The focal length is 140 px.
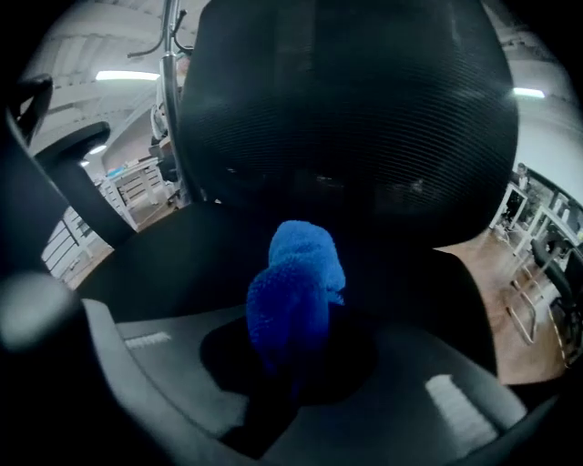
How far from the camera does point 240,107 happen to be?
118 mm

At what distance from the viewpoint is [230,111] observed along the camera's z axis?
0.12 meters
